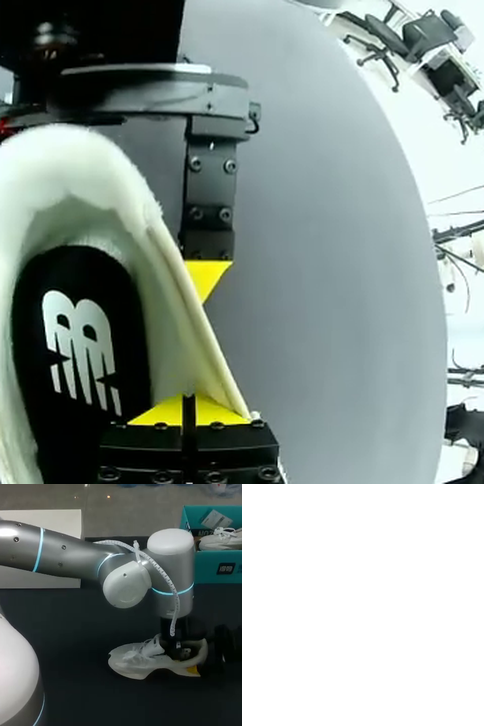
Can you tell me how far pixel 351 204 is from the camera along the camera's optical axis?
9.83 inches

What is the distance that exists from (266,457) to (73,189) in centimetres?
9.4

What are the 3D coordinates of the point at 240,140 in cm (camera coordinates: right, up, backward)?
(0.1, 4.0, -10.9)

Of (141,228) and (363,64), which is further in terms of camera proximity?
(363,64)

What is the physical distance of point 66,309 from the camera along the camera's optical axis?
0.316 feet

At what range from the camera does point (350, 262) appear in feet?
0.750

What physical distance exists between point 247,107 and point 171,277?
0.069m

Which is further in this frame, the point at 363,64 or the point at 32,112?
the point at 363,64

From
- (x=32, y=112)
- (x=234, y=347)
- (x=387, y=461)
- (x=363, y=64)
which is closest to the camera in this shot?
(x=32, y=112)

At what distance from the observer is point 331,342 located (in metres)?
0.200

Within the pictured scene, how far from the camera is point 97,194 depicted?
0.071 meters

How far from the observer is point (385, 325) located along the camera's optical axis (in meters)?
0.227

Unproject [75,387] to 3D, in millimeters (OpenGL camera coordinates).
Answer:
(-66, -58, -92)

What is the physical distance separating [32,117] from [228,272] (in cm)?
14.3

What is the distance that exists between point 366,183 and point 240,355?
0.205 metres

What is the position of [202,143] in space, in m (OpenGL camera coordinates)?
(-0.014, 0.040, -0.110)

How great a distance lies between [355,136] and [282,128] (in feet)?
0.334

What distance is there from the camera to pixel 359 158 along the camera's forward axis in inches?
10.95

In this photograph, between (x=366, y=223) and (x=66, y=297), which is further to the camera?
(x=366, y=223)

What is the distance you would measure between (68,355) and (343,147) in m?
0.288

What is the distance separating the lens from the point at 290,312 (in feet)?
0.634

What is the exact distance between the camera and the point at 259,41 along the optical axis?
290mm

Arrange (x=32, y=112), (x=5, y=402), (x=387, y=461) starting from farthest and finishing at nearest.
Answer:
1. (x=387, y=461)
2. (x=32, y=112)
3. (x=5, y=402)
